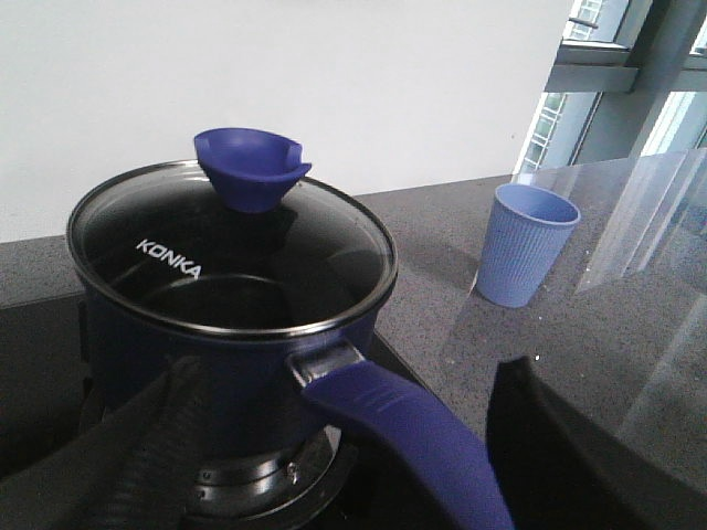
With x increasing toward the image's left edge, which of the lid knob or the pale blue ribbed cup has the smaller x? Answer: the pale blue ribbed cup
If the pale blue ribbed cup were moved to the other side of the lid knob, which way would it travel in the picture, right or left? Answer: left
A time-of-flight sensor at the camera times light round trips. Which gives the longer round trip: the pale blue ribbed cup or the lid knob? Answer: the pale blue ribbed cup
